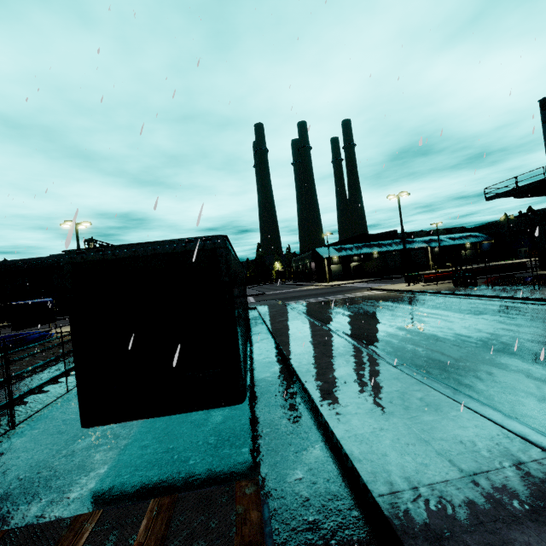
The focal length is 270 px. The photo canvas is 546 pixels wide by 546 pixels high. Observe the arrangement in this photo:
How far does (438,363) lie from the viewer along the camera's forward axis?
791cm

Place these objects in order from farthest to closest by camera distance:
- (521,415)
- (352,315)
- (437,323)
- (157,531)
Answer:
(352,315)
(437,323)
(521,415)
(157,531)

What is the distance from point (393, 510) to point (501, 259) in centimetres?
8707

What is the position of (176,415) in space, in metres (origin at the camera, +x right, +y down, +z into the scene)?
(-2.47, 3.64, 6.96)

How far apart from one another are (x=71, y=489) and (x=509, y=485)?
6572mm

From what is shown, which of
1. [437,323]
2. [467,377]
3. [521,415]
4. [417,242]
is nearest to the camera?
[521,415]

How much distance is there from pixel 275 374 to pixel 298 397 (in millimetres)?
1886

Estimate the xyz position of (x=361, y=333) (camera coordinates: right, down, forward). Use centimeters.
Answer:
(403, 275, 1247)

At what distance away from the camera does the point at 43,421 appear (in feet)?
23.2

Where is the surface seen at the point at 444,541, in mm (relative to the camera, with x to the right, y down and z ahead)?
(1685, 2643, 2689)

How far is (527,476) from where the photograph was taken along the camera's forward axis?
3334mm

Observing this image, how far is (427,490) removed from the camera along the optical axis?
3.29 meters

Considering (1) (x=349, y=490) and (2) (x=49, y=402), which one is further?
(2) (x=49, y=402)

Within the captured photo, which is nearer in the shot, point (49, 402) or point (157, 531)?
point (157, 531)

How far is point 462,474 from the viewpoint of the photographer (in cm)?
347

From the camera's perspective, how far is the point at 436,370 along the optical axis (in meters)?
7.39

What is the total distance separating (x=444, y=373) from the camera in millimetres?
7176

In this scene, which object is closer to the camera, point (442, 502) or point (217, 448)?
point (442, 502)

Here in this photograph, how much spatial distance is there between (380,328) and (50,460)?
12.3m

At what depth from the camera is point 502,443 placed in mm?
3957

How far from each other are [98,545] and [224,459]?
11.9 ft

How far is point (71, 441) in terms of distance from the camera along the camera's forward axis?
20.7 ft

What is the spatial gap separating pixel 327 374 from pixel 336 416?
6.97 feet
